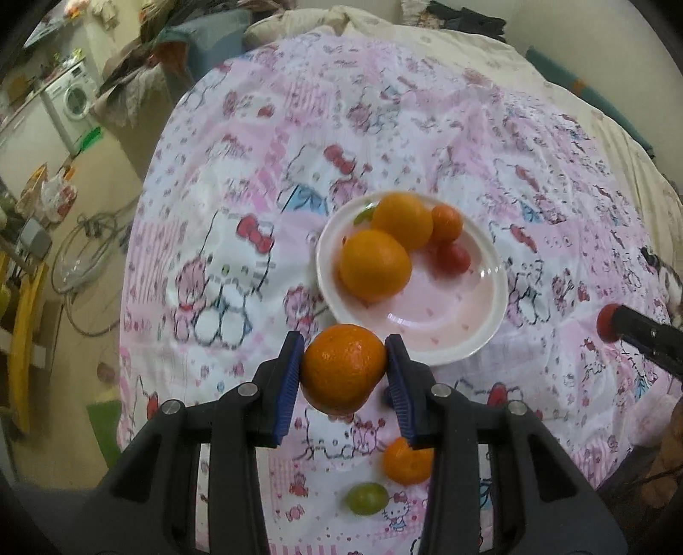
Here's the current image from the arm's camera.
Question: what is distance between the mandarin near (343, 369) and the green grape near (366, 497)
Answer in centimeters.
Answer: About 13.4 centimeters apart.

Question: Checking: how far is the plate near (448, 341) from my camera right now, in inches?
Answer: It's roughly 8.6 inches from the lens.

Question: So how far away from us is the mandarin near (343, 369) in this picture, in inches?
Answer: Approximately 3.9 inches.

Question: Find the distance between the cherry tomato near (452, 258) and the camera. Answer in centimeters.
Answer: About 25.3 centimeters from the camera.

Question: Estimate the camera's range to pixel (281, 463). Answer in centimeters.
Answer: Around 16.0 centimeters.

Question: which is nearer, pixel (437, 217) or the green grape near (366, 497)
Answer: The green grape near (366, 497), I think.

